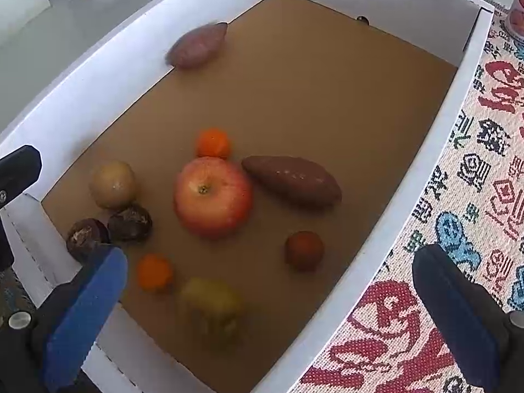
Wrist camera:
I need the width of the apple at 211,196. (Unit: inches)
Approx. 2.4 in.
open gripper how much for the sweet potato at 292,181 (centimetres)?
Approx. 3.8 cm.
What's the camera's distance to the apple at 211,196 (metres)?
Approx. 0.249 m.
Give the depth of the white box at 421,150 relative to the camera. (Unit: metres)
Approx. 0.210 m.
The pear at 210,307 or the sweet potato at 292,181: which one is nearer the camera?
The pear.
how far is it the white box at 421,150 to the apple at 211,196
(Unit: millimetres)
Approx. 154 mm.
